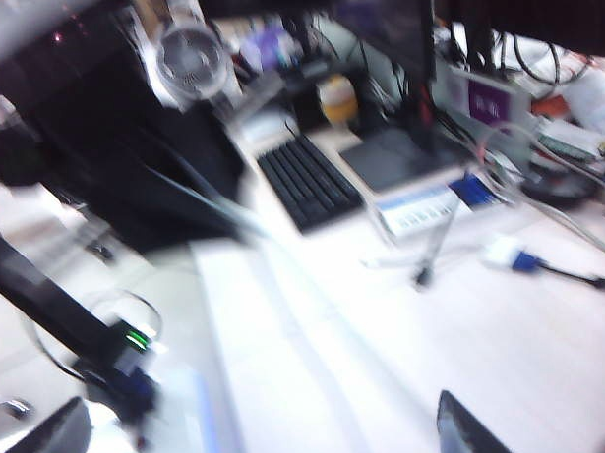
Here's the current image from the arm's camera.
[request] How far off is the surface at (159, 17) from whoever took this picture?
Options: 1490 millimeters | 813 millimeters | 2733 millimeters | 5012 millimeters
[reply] 2733 millimeters
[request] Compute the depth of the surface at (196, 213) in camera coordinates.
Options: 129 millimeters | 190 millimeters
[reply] 190 millimeters
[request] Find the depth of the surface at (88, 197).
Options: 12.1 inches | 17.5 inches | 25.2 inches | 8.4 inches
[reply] 8.4 inches
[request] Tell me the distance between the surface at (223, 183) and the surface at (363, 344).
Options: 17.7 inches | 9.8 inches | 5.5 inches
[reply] 17.7 inches
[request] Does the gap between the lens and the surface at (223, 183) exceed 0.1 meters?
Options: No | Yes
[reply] Yes
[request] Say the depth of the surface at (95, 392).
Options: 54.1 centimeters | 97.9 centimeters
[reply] 54.1 centimeters
